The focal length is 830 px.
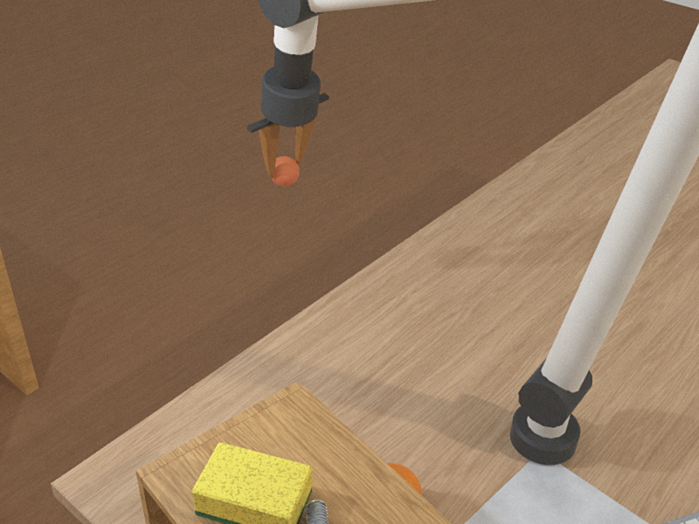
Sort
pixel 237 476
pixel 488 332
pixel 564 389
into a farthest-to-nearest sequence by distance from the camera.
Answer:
pixel 488 332 > pixel 564 389 > pixel 237 476

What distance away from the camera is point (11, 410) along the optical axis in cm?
223.3

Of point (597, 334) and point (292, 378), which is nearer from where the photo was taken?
point (597, 334)

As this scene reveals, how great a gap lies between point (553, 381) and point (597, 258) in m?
0.19

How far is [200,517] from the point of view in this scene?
791mm

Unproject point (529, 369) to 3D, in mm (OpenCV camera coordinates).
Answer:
(264, 159, 1226)

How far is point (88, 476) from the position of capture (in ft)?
3.44

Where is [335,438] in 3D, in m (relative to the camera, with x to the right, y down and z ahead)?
(-0.015, 0.185, 0.872)

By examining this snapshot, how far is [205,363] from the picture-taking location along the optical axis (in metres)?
2.40

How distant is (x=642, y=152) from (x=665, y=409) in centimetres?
49.8

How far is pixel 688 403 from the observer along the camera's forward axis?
1.18m

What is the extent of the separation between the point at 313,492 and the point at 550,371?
35.7 cm

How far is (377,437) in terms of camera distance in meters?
1.11

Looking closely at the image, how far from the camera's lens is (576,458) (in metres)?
1.10

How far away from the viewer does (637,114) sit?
1.90 meters

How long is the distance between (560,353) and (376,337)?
35.1cm

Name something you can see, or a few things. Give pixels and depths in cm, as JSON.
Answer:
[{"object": "ball", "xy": [286, 171], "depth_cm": 116.6}, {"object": "sponge", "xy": [252, 487], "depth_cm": 77.5}]

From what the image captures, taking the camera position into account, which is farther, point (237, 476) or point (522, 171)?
point (522, 171)
